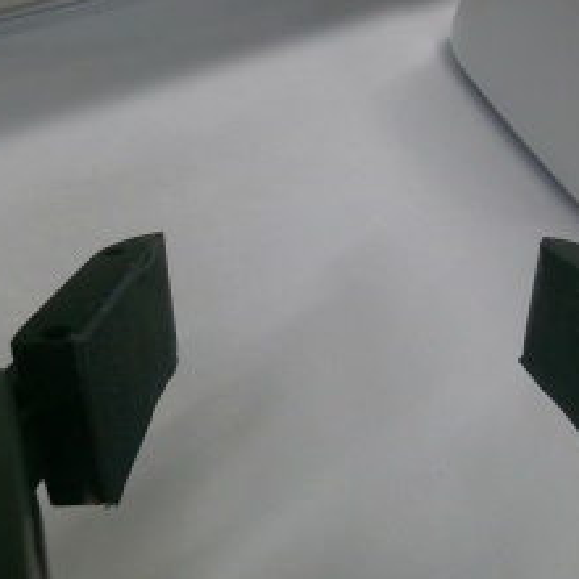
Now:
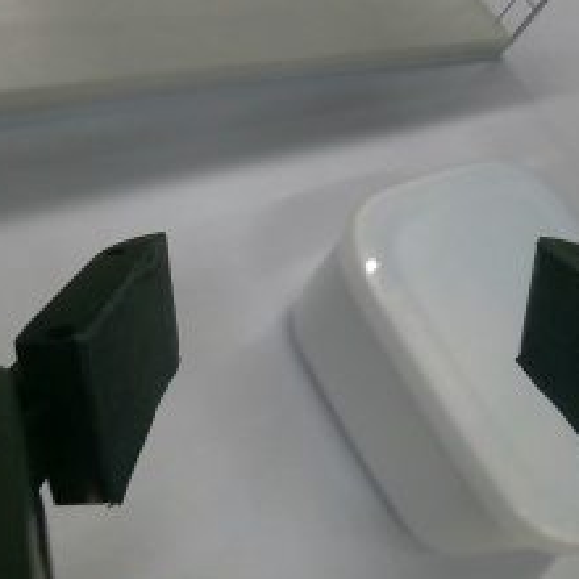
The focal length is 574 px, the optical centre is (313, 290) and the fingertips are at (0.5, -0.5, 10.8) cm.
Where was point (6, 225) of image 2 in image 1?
[90, 113]
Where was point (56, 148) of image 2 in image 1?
[133, 31]
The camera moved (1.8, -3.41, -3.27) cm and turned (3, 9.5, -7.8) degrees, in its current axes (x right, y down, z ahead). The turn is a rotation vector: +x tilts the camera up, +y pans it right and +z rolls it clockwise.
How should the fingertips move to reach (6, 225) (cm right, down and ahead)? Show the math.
In image 1: (90, 113)
Lens distortion: small
Without the rotation = (90, 113) rotated by (-3, -9.5, 7.8) degrees = (4, 96)
Parallax in y = 96 - 225 = -129 px
Pixels from centre = 96 - 290 = -194 px
Depth = (focal length · move down - pixels from centre · move ahead) / parallax = (574 · (-3.41) - (-194) · (-3.27)) / (-129) = (-1957.34 - 634.38) / (-129) = -2591.72 / (-129) = 20.1 cm
Right of the camera ≈ -10.9 cm
Down from the camera ≈ -2.3 cm
From the fingertips = (right, down, depth) - fingertips = (-10.9, -2.3, 20.1) - (0.5, -0.5, 10.8) = (-11.4, -1.8, 9.3) cm
Between the fingers? no
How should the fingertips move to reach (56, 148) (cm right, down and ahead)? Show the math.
In image 1: (133, 31)
Lens distortion: small
Without the rotation = (133, 31) rotated by (-3, -9.5, 7.8) degrees = (65, 22)
Parallax in y = 22 - 148 = -126 px
Pixels from centre = 22 - 290 = -268 px
Depth = (focal length · move down - pixels from centre · move ahead) / parallax = (574 · (-3.41) - (-268) · (-3.27)) / (-126) = (-1957.34 - 876.36) / (-126) = -2833.7 / (-126) = 22.5 cm
Right of the camera = (x - centre x) · depth / focal length = (56 - 313) · 22.5 / 574 = -10.1 cm
Down from the camera = (y - centre y) · depth / focal length = (148 - 290) · 22.5 / 574 = -5.6 cm
From the fingertips = (right, down, depth) - fingertips = (-10.1, -5.6, 22.5) - (0.5, -0.5, 10.8) = (-10.6, -5.1, 11.7) cm
Between the fingers? no
